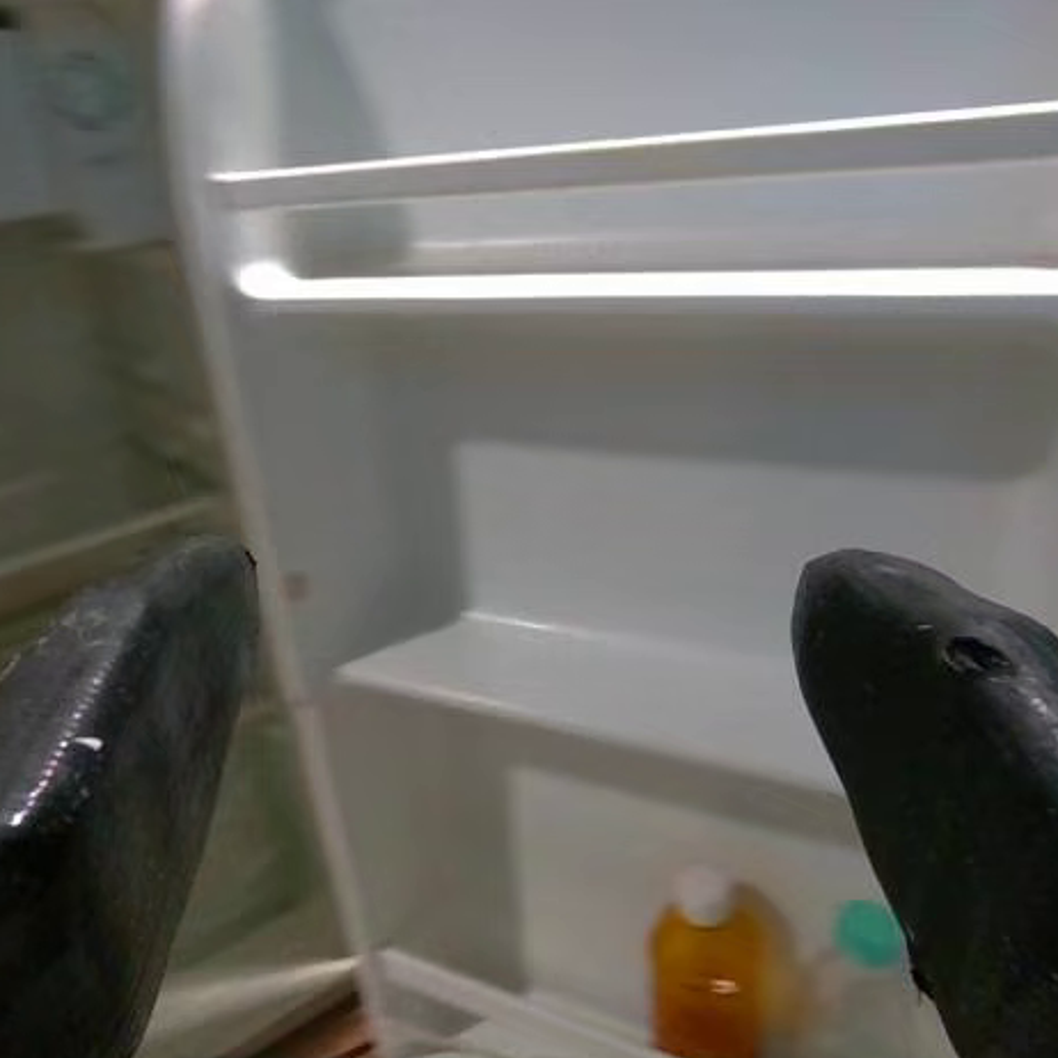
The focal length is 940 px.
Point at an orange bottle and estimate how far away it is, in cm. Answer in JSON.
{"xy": [704, 974], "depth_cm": 51.5}
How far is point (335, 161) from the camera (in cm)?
43.8
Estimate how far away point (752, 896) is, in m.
0.506
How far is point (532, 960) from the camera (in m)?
0.649
